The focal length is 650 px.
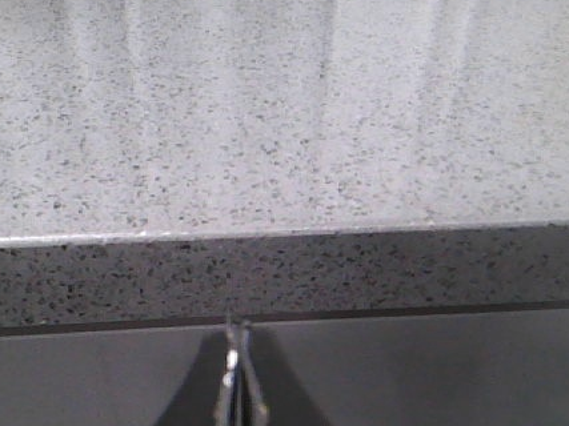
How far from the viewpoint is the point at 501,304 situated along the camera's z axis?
24.3 centimetres

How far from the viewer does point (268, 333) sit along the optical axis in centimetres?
23.7

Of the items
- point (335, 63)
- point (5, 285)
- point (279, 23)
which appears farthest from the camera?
point (279, 23)

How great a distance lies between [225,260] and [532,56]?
20.0 centimetres

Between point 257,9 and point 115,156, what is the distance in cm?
16.0

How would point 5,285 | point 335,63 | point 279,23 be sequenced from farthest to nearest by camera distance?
point 279,23, point 335,63, point 5,285

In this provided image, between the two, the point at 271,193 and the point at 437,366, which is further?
the point at 437,366

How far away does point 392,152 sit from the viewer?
0.26 metres

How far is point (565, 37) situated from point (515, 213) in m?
0.16

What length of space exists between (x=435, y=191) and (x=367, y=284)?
0.04 m

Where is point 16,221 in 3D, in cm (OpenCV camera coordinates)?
(-8.9, 0.3, 21.2)

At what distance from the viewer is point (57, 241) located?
20.6 centimetres

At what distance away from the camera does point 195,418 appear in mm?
84

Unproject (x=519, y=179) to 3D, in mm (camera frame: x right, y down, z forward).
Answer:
(85, -12, 244)

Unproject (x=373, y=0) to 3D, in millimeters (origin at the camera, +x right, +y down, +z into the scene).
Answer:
(52, -124, 383)

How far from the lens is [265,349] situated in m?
0.10

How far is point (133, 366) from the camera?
23.8 centimetres

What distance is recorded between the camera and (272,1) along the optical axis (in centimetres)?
37.8

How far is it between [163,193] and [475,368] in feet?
0.45

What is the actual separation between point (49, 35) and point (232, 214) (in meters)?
0.18

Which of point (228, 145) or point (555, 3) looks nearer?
point (228, 145)

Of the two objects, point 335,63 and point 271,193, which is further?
point 335,63

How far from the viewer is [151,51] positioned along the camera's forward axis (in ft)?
1.04
